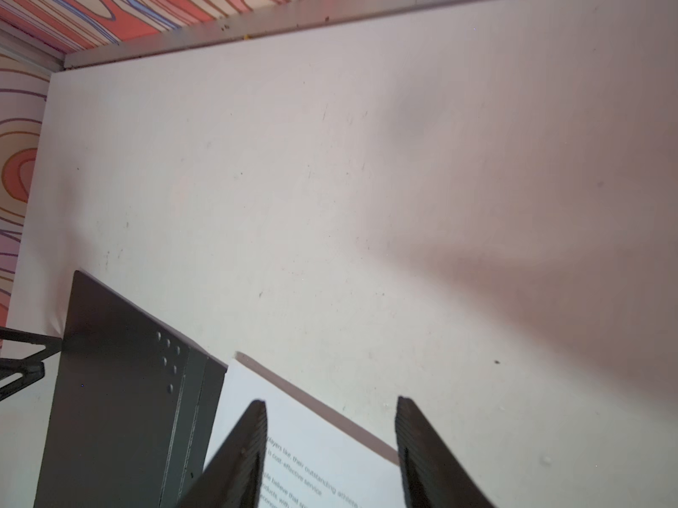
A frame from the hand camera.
Operator: Can you measure the files @ [309, 439] to the spot at [146, 139] in centimetres? Reply in plain English.
Robot: Measured in 3D, the distance from the files @ [309, 439] to the spot at [146, 139] is 29.5 centimeters.
Operator: Figure out the depth difference between the files @ [309, 439] and the closer spot at [599, 172]
Measure in centimetres. Reply in plain English.
Robot: From the camera, the files @ [309, 439] are more distant than the spot at [599, 172] by 4.9 centimeters.
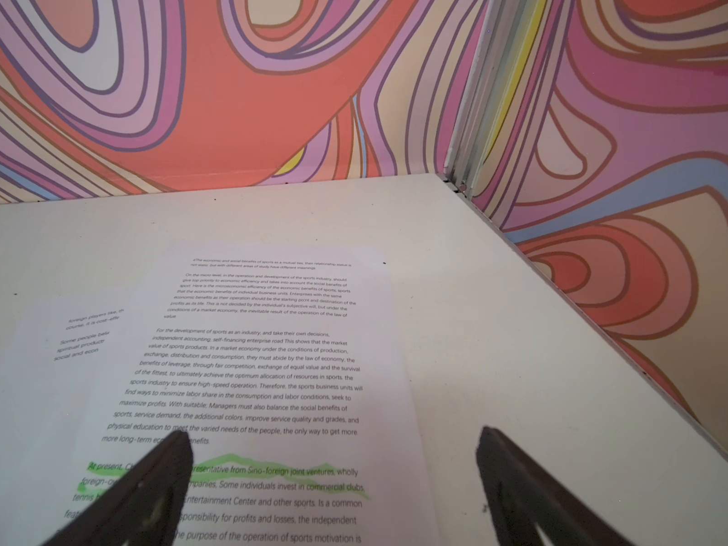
Operator: Can you measure the spot at [128, 348] to the spot at [128, 283] in centimetres? Reply in plain English.
Robot: Measured in 3D, the distance from the spot at [128, 348] to the spot at [128, 283] is 6.9 centimeters.
Operator: Figure out the depth difference between the spot at [18, 162] and the closer spot at [16, 506]
Measure in centimetres. Reply in plain English.
Robot: From the camera, the spot at [18, 162] is more distant than the spot at [16, 506] by 18.1 centimeters.
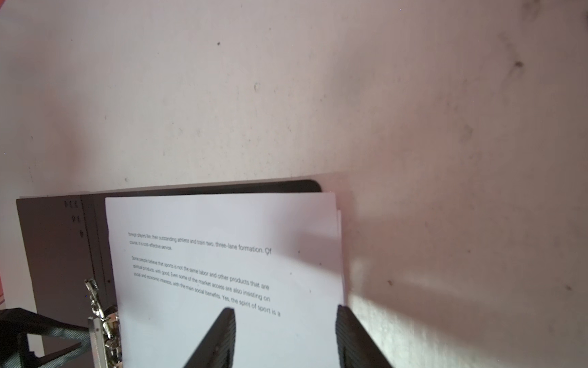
Operator: Can you measure the paper @ [222, 226] to the metal spine clip @ [105, 332] in centimetres? Reply in plain English.
Robot: Measured in 3D, the distance from the paper @ [222, 226] to the metal spine clip @ [105, 332] is 18.2 centimeters.
Operator: Figure out the depth difference between the metal spine clip @ [105, 332] and the closer paper @ [222, 226]
Measure in centimetres. Reply in plain English.
Robot: From the camera, the metal spine clip @ [105, 332] is more distant than the paper @ [222, 226] by 6.5 centimeters.
